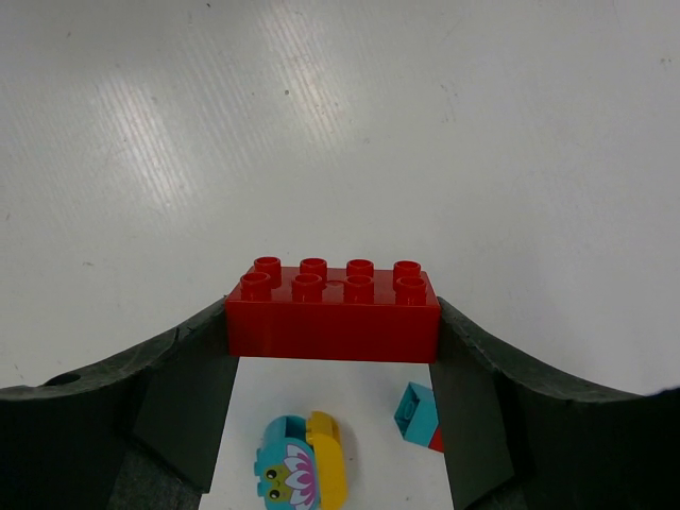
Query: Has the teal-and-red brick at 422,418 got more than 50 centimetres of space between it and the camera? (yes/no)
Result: no
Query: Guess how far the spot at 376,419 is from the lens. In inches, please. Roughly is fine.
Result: about 13 inches
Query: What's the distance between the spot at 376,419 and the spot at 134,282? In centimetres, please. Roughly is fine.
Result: about 20 centimetres
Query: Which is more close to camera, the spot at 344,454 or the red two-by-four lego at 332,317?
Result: the red two-by-four lego at 332,317
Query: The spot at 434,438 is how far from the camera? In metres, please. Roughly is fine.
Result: about 0.29 metres
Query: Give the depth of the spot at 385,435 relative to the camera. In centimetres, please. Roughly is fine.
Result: about 32 centimetres
